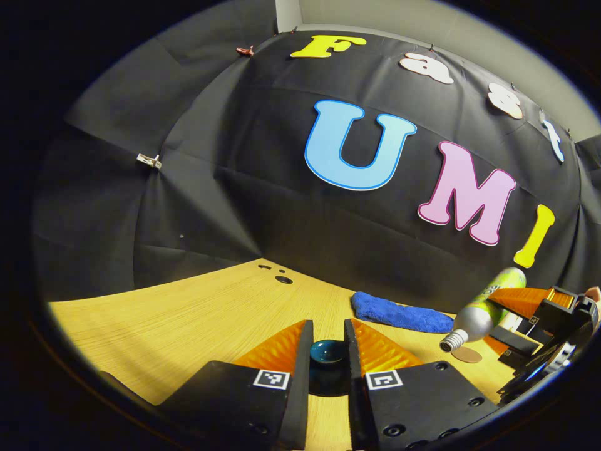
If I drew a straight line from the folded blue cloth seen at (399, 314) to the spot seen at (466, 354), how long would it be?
23.3 centimeters
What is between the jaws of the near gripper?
A small, dark teal round object, like a cup or cap, is between the jaws.
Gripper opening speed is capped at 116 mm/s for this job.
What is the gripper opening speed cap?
The gripper opening speed is capped at 116 mm/s.
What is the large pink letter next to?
The large blue U
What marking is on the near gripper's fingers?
Black and white square tags
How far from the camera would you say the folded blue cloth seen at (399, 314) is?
43.5 centimeters
